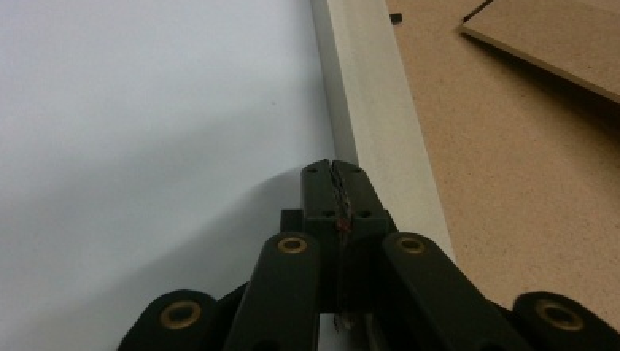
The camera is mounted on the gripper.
(1) Please tell me the depth of the spot at column 345, row 119 as seen from the camera. I need it in metres. Format: JSON
Solution: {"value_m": 0.139}
(2) Guess how far the spot at column 612, row 73 is from the lens. I need it in metres. Format: JSON
Solution: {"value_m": 0.154}
(3) how far away is the spot at column 166, row 56 from the camera in this shot
I need it in metres. Format: JSON
Solution: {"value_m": 0.150}
(4) Need depth of the spot at column 477, row 254 from the camera. I need it in metres. Format: JSON
Solution: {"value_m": 0.137}
(5) Could you estimate how far the spot at column 571, row 262 is from the camera? I need it in metres. Format: JSON
Solution: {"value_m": 0.140}
(6) For this image, determine the depth of the spot at column 379, row 178. I need it in metres. Format: JSON
Solution: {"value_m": 0.114}
(7) Roughly how far is the spot at column 379, row 178 from the spot at column 155, row 78 in the actual scene? I need it in metres. Format: JSON
Solution: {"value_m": 0.103}
(8) i need the depth for the spot at column 155, row 78
I need it in metres. Format: JSON
Solution: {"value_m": 0.145}
